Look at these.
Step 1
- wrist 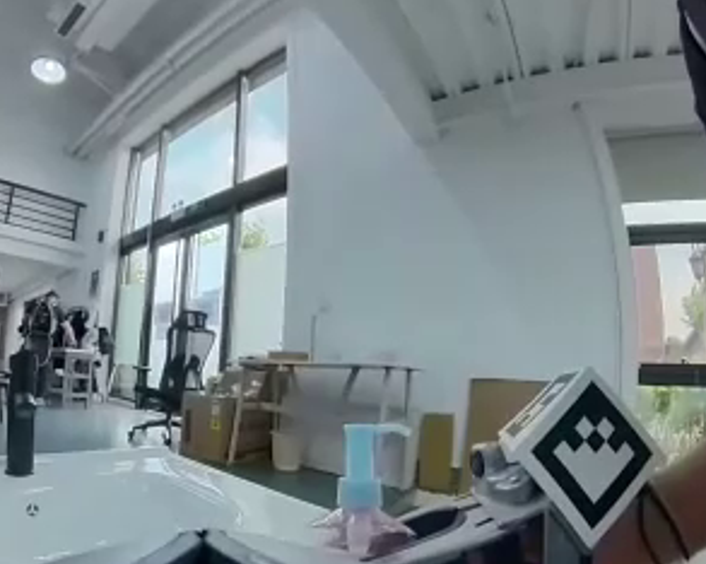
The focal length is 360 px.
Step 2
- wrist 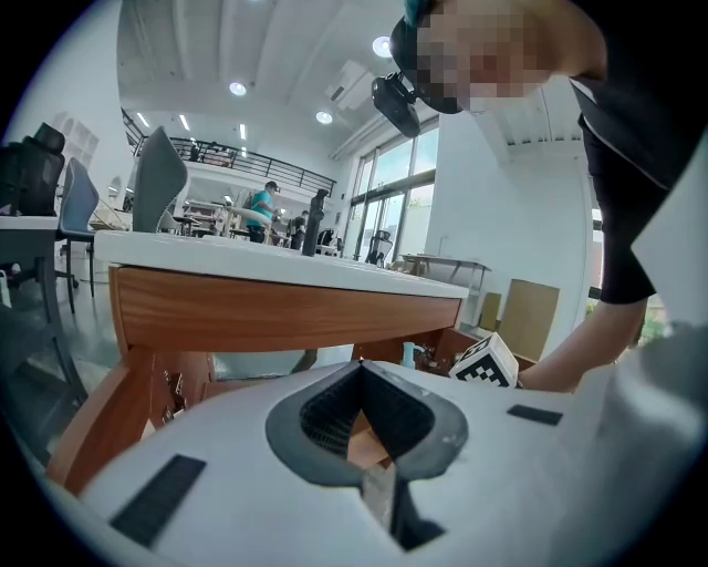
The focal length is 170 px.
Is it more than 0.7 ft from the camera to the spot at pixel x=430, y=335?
yes

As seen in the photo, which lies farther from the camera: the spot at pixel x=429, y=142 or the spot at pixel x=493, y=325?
spot at pixel x=429, y=142

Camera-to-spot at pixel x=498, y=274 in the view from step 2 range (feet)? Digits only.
5.9

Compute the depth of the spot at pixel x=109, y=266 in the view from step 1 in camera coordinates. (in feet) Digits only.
15.2

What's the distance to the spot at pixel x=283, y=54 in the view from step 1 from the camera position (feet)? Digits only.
13.7

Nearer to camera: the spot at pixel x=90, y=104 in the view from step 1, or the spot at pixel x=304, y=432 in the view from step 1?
spot at pixel x=304, y=432 in the view from step 1

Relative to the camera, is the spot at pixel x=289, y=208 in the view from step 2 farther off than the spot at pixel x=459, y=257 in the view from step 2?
yes

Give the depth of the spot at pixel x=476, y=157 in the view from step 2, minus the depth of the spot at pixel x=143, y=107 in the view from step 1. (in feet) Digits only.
-9.1

